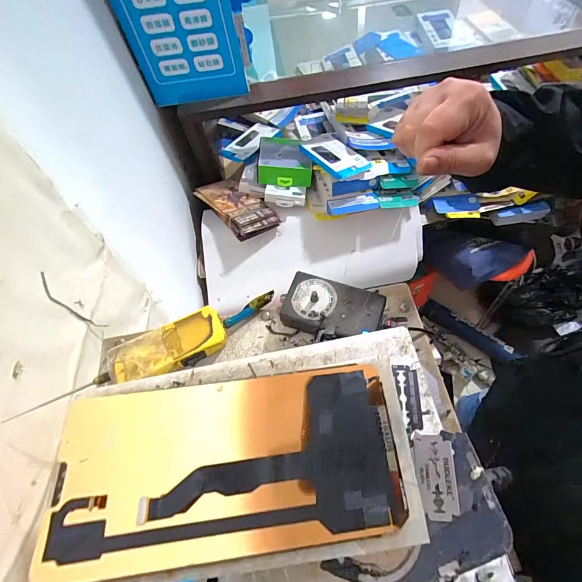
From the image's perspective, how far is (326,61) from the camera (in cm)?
113.1

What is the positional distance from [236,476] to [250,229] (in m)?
0.713

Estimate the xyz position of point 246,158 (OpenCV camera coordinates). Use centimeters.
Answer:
(-12.3, -38.4, 96.3)

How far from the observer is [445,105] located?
0.242 meters

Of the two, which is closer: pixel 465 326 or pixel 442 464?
pixel 442 464

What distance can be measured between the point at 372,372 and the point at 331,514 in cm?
6.5

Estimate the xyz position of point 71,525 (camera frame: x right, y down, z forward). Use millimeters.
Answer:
(-92, 98, 164)

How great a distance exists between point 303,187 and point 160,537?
2.713 ft

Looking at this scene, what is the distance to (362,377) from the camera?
18.1 centimetres

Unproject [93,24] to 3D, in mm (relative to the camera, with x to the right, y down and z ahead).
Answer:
(-323, -442, 559)

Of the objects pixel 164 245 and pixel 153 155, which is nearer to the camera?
pixel 153 155

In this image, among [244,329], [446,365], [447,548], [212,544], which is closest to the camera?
[212,544]

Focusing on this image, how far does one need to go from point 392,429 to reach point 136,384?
0.177 meters

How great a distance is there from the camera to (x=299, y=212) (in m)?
0.887

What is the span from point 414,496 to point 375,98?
1.043m

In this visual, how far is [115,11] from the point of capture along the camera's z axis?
24.16 inches

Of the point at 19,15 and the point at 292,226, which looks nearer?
the point at 19,15

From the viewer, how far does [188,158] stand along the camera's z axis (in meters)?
0.884

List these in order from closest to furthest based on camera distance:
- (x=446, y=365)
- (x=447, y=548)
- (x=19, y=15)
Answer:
(x=447, y=548) < (x=19, y=15) < (x=446, y=365)

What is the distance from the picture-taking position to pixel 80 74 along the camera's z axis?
60.7 centimetres

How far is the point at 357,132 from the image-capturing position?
0.852 metres

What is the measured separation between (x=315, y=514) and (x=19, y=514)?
289 mm

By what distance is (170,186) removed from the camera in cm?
84.4
